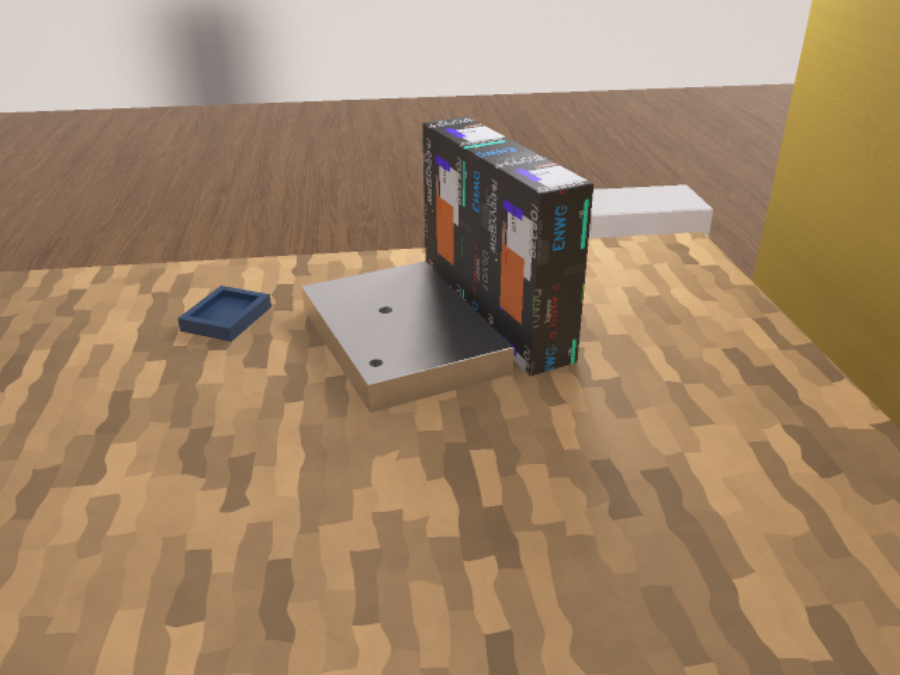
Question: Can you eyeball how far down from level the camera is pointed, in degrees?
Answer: 31

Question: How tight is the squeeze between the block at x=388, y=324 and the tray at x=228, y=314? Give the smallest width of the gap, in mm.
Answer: 39

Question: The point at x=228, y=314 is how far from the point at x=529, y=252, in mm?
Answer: 346

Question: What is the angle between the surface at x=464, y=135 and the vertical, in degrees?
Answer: 90

